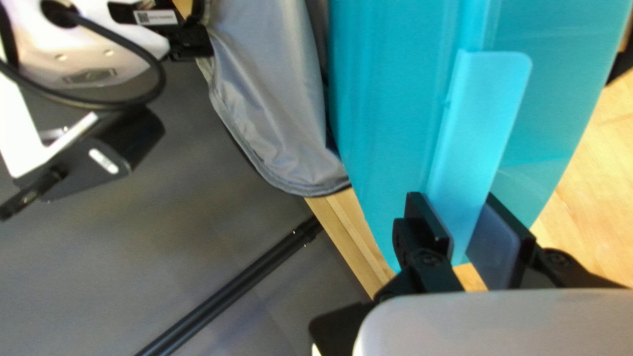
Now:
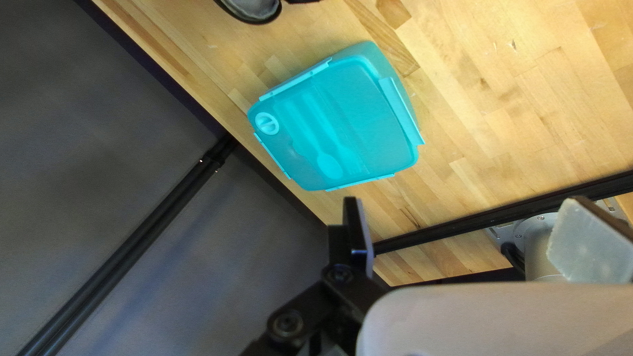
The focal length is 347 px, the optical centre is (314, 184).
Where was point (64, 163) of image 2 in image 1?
[180, 215]
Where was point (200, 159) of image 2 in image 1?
[293, 230]
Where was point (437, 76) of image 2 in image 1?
hidden
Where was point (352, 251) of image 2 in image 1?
on the gripper
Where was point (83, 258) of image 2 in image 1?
[171, 306]
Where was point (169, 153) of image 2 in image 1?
[267, 219]
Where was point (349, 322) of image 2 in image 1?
on the gripper
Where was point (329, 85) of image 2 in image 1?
hidden
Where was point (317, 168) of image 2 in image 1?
hidden
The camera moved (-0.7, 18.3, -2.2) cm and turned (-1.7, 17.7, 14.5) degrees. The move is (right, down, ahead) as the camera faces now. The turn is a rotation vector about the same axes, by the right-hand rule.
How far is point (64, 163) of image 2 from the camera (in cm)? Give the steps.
In image 1: (180, 215)
Lens distortion: small
With the camera's turn undone = (180, 215) rotated by (1.7, -17.7, -14.5) degrees = (51, 263)
Parallax in y = 263 - 163 = 100 px
Pixels from centre = 263 - 184 = 79 px
Depth = (focal length × move down - pixels from centre × move ahead) / parallax = (347 × 18.3 - 79 × (-2.2)) / 100 = (6350.1 - (-173.8)) / 100 = 6523.9 / 100 = 65.2 cm
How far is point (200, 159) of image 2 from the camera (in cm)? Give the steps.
In image 1: (293, 230)
Lens distortion: small
With the camera's turn undone = (293, 230) rotated by (1.7, -17.7, -14.5) degrees = (193, 240)
Parallax in y = 240 - 159 = 81 px
Pixels from centre = 240 - 184 = 56 px
Depth = (focal length × move down - pixels from centre × move ahead) / parallax = (347 × 18.3 - 56 × (-2.2)) / 81 = (6350.1 - (-123.2)) / 81 = 6473.3 / 81 = 79.9 cm
